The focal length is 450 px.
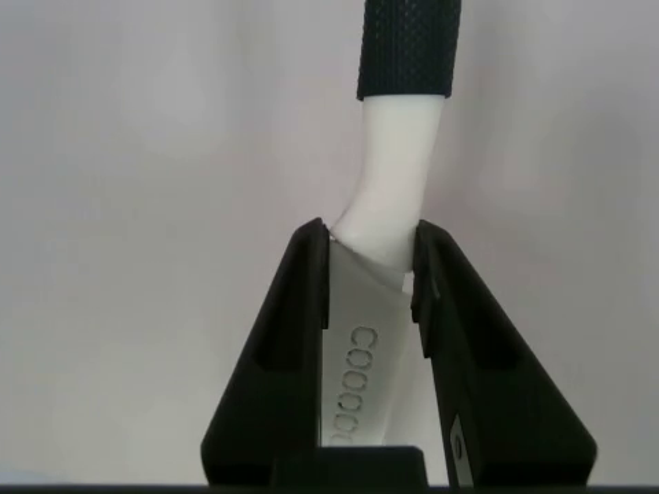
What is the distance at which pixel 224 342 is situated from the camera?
198 millimetres

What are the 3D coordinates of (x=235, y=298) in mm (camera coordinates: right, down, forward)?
(-41, 22, 196)

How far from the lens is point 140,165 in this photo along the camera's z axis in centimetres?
20.1

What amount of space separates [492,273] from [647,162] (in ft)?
0.238

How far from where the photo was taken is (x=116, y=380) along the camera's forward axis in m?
0.207

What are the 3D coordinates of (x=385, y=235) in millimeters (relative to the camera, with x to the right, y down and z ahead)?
(14, -3, 117)

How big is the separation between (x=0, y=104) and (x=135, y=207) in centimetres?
8.3

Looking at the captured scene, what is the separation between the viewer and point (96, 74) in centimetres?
20.2

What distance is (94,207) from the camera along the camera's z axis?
0.205 metres

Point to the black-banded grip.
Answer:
(409,50)

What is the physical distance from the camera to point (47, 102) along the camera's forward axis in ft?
0.678

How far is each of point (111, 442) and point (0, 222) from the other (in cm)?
11.5

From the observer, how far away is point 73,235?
20.7 cm

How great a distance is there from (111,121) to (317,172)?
97 mm

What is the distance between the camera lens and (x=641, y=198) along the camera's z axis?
0.558 feet
